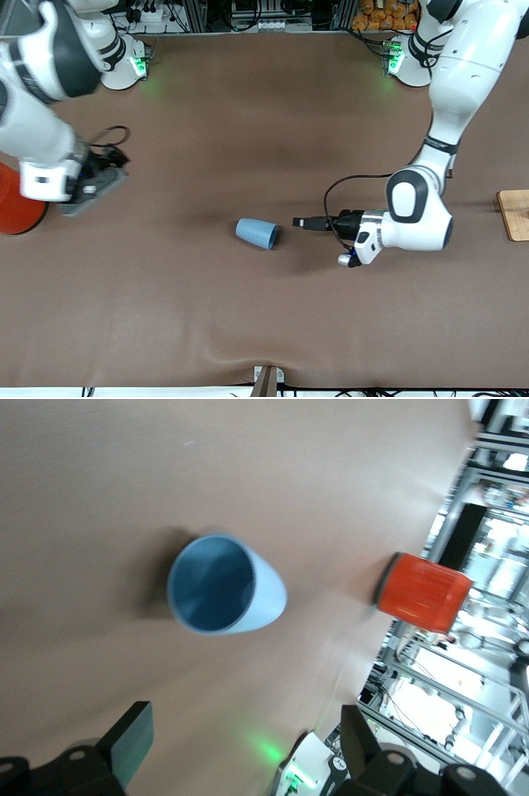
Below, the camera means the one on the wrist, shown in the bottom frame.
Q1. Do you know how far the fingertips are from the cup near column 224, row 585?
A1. It measures 164 millimetres.

